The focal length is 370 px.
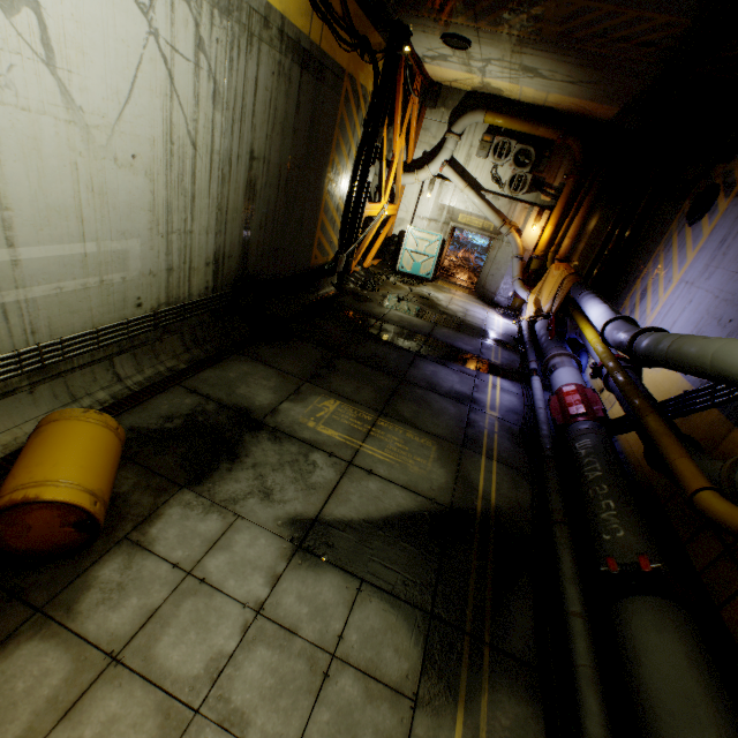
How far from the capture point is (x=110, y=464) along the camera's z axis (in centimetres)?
358

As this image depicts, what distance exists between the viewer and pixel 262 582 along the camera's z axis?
353 cm

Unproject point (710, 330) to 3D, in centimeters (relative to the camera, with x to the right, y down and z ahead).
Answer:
(561, -63, 605)

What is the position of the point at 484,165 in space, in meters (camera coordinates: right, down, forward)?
(4.66, -8.19, 14.84)

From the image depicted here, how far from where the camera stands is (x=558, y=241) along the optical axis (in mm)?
13898

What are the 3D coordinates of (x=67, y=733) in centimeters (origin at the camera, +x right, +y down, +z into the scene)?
(-196, 237, 240)

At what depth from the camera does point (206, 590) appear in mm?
3342

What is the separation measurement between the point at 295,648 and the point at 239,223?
21.1ft

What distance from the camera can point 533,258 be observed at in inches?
591

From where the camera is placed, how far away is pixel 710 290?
21.2ft

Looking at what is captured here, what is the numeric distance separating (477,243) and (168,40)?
34.4 m

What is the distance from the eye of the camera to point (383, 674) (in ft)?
10.3

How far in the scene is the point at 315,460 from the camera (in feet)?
16.8

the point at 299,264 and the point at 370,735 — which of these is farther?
the point at 299,264

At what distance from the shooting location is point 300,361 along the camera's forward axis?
741 cm

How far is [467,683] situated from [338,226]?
10557 mm

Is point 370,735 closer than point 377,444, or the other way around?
point 370,735

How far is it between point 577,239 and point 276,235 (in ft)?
38.4

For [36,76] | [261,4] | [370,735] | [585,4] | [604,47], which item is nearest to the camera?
[370,735]

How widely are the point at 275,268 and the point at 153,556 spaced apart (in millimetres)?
6462

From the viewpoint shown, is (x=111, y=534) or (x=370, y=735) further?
(x=111, y=534)

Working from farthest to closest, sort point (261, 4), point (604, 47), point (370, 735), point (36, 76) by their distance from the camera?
point (604, 47), point (261, 4), point (36, 76), point (370, 735)

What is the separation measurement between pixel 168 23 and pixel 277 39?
89.1 inches
